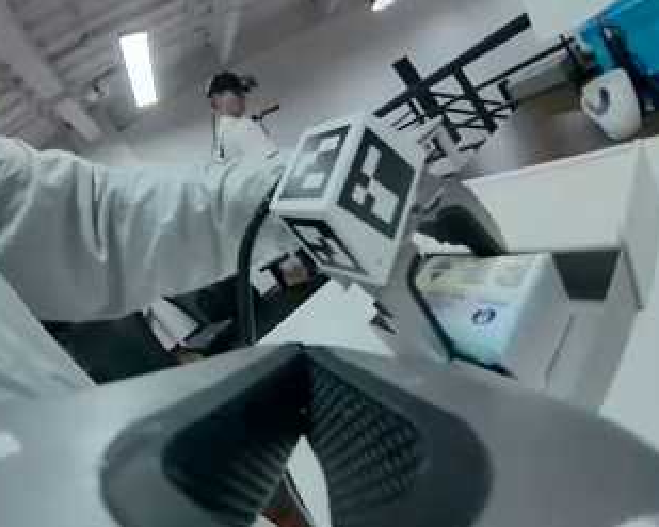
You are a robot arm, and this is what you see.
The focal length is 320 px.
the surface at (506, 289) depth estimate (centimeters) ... 16.7
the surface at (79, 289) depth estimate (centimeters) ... 26.1
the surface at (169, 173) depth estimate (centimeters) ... 28.0
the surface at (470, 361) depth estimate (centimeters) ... 16.9
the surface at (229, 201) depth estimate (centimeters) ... 26.8
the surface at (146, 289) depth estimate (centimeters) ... 29.6
